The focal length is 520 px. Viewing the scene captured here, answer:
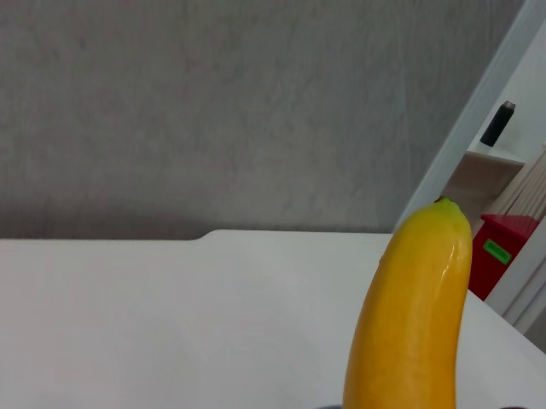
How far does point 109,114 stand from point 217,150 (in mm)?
111

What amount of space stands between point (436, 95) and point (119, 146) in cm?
36.3

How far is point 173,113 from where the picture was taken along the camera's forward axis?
0.461 m

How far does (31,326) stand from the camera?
0.379 m

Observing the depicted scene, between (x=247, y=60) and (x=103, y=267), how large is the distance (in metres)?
0.222

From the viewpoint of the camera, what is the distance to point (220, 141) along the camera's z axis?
50.2 cm

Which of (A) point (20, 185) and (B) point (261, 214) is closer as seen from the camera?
(A) point (20, 185)

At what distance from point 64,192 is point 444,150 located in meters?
0.462

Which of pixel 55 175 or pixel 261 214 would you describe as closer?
pixel 55 175

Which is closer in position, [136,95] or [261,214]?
[136,95]

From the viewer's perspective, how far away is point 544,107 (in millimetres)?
1778

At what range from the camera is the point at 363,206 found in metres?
0.667

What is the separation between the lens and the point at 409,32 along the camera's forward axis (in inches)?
20.88

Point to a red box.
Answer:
(495,255)

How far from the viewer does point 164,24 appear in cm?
40.5

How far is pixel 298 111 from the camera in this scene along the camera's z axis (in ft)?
1.734

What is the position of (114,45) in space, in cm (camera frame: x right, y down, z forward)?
(-11.7, -12.4, 40.1)

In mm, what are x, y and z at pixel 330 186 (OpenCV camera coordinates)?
(75, -25, 619)
